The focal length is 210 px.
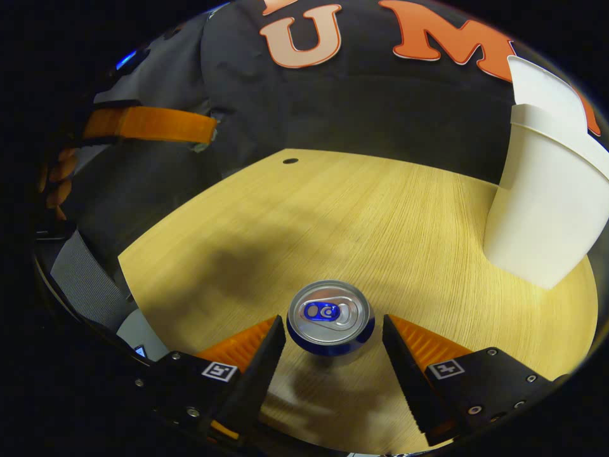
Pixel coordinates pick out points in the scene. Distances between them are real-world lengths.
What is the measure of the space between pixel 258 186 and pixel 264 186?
0.74 inches

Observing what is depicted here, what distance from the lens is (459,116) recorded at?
326mm

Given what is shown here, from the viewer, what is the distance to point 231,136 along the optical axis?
0.687 m

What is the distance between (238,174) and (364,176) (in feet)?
1.282

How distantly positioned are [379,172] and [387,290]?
392 mm

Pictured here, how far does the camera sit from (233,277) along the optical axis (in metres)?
0.285

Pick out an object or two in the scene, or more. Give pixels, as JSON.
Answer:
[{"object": "pop can", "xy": [330, 317]}]

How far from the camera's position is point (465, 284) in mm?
206

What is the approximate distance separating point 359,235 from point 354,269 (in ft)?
0.263

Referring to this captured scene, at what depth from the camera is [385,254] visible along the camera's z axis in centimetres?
27.9

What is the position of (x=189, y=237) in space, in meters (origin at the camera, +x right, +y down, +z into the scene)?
(-0.244, 0.019, 0.382)

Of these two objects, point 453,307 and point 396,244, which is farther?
point 396,244

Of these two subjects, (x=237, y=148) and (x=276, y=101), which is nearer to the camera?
(x=276, y=101)

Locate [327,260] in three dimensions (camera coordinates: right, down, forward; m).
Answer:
(0.033, 0.052, 0.288)

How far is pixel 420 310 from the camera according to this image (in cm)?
19.6

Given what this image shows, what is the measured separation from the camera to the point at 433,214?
1.114 feet

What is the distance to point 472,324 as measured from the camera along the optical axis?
0.157 m

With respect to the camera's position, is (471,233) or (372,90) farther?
(372,90)
